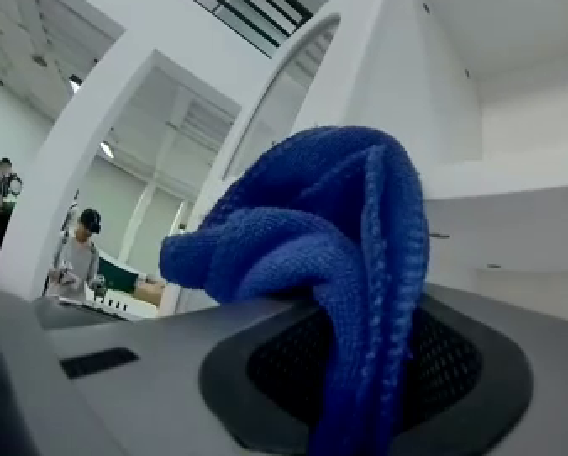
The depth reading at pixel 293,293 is 0.094m.
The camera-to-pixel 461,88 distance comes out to 0.234m.
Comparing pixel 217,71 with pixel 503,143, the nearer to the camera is pixel 503,143.
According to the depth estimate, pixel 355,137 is 0.088m from the camera.
